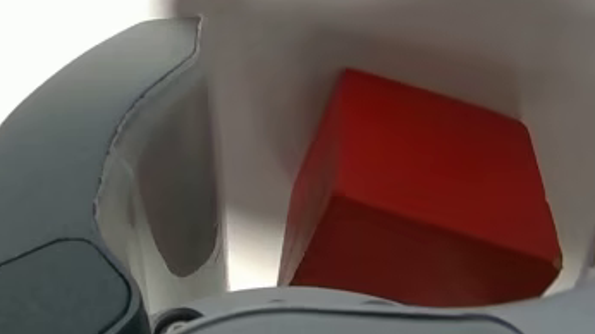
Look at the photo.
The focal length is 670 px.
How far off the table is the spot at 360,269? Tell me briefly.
It's 40mm up.

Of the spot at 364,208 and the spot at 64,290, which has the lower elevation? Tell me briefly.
It's the spot at 364,208.

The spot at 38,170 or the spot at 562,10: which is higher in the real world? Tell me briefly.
The spot at 38,170 is higher.

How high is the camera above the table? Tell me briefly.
The camera is at 122mm.

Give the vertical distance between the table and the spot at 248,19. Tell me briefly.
Its height is 0mm.

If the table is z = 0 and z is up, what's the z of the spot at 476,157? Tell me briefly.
Its height is 17mm.

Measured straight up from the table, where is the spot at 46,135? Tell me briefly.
It's 58mm up.

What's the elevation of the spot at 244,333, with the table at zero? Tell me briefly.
It's 86mm up.

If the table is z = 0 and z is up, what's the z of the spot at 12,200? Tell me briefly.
It's 70mm up.

